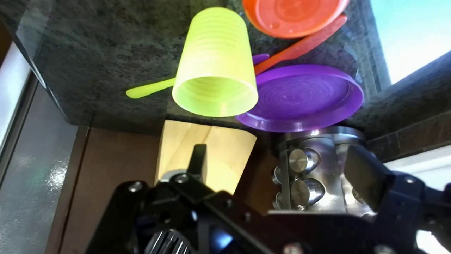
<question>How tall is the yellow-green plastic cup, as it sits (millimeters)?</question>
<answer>86 mm</answer>
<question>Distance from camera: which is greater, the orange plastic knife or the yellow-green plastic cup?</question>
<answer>The orange plastic knife</answer>
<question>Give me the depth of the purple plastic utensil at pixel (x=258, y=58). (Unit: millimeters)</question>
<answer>308 mm</answer>
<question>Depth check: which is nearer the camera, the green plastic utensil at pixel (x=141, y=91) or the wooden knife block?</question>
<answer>The green plastic utensil</answer>
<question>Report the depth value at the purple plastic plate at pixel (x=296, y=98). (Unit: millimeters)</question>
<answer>390 mm</answer>
